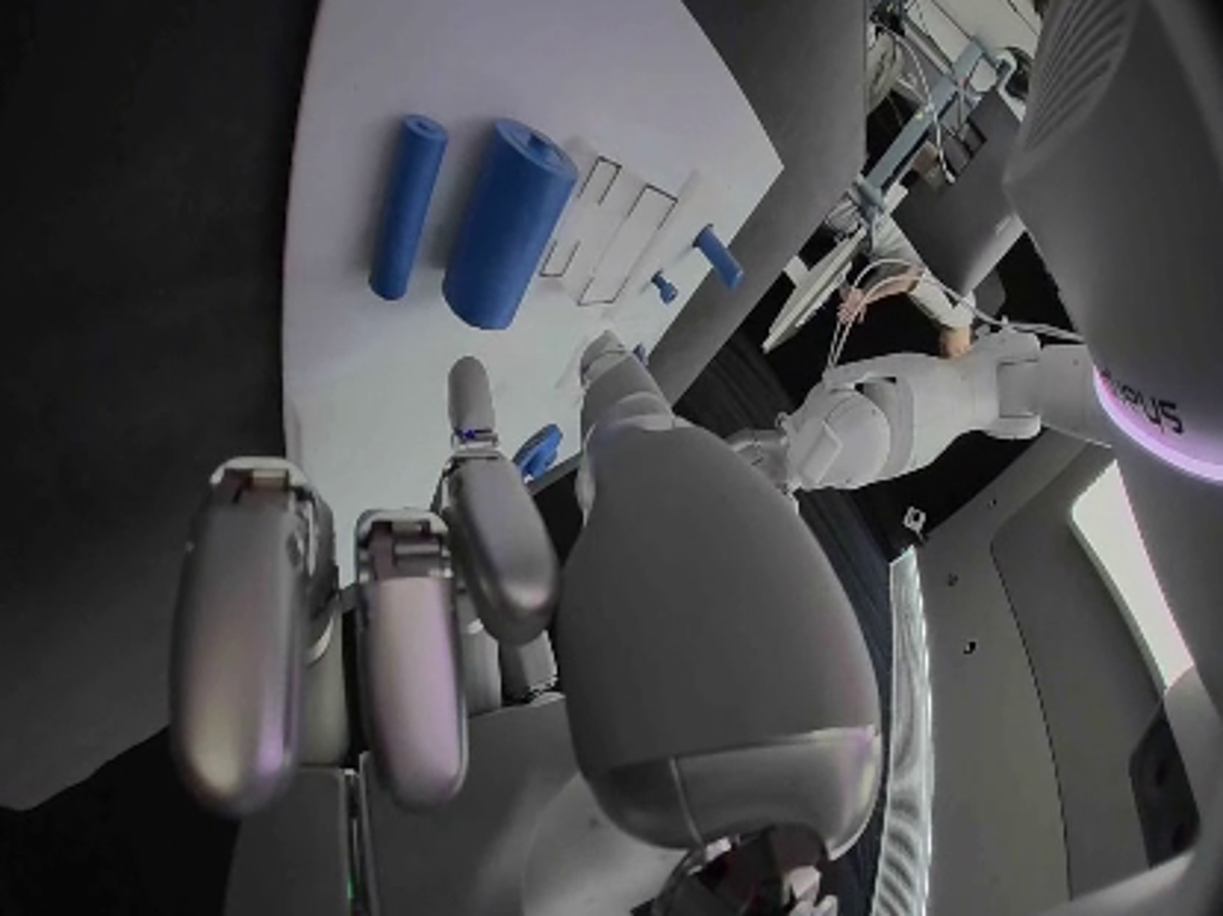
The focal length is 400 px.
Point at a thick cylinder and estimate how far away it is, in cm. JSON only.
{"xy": [526, 184], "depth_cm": 11.6}
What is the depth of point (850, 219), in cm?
122.8
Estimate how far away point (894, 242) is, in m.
1.049
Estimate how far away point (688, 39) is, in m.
0.137
